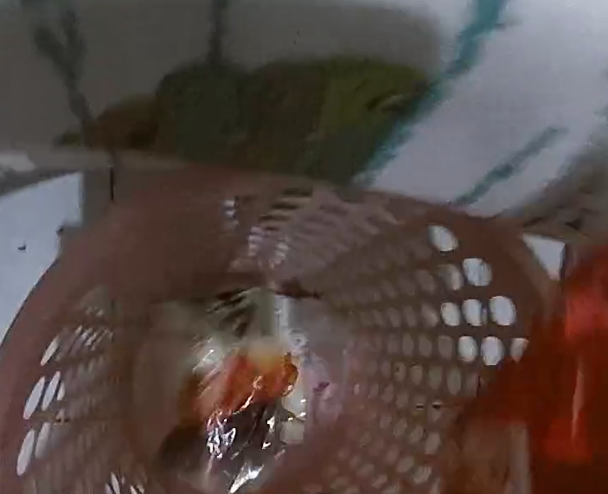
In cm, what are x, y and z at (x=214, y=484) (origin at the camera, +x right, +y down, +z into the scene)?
(-5.9, 16.2, 33.2)

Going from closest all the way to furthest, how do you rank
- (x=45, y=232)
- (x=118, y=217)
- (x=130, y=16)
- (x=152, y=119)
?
(x=130, y=16) → (x=152, y=119) → (x=118, y=217) → (x=45, y=232)

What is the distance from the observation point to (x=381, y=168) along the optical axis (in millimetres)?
114

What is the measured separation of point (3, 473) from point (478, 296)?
7.99 inches

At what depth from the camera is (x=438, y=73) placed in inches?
3.17

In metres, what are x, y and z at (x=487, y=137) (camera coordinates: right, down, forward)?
(0.036, -0.023, 0.100)

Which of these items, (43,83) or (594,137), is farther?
(594,137)

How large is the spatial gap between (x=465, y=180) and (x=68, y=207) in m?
0.309

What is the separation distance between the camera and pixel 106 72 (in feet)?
0.235

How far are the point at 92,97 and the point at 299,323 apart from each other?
286 millimetres

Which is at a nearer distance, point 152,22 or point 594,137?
point 152,22

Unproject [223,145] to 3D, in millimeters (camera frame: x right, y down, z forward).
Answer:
(-15, -20, 100)

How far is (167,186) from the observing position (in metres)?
0.157

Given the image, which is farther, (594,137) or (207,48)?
(594,137)

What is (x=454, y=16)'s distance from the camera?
2.74 inches

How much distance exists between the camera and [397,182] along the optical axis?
0.122 metres

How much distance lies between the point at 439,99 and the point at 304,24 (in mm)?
30

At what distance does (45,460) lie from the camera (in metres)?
0.186

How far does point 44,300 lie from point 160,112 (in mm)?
90

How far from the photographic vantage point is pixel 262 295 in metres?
0.346

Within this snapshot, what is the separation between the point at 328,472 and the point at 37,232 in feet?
0.880

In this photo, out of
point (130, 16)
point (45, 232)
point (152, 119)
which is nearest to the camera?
point (130, 16)

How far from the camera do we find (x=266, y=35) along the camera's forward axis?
0.229 ft
